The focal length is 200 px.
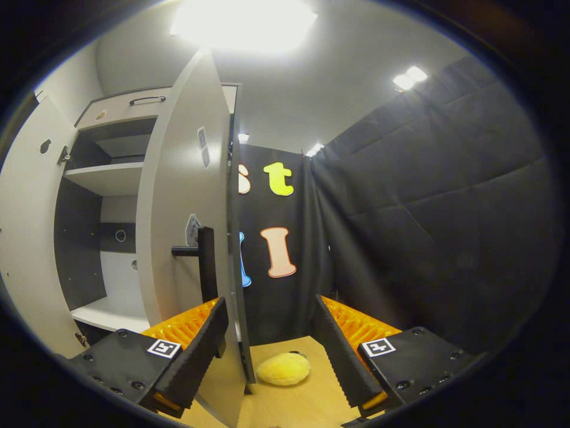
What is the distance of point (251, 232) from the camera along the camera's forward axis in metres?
0.938

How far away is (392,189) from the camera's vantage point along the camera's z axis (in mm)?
746

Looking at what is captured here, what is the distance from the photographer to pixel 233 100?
420 mm

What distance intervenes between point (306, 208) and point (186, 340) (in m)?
1.088

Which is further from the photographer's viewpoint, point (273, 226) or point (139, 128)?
point (273, 226)

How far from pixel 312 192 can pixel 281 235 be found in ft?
1.267

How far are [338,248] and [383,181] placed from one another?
0.478 meters

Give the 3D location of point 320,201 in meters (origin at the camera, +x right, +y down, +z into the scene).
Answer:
(0.222, -0.090, 1.170)

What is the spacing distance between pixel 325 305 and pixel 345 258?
0.911 m

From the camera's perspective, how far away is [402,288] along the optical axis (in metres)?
0.660

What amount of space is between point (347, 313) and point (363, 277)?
0.879 meters

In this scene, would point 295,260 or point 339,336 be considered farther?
point 295,260

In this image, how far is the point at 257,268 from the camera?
2.929 ft

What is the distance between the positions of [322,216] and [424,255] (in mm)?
658

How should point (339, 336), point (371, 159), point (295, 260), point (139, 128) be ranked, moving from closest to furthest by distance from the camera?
point (339, 336) < point (139, 128) < point (371, 159) < point (295, 260)

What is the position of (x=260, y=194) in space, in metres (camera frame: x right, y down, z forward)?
(-0.133, -0.126, 1.047)

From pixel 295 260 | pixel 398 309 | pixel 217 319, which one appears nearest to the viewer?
pixel 217 319

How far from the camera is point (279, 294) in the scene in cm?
90.4

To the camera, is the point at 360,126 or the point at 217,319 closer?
the point at 217,319

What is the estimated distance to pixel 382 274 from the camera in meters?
0.772

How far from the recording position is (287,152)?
1262 mm

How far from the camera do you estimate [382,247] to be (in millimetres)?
780

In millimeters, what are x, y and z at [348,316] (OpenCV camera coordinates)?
(45, 78, 107)
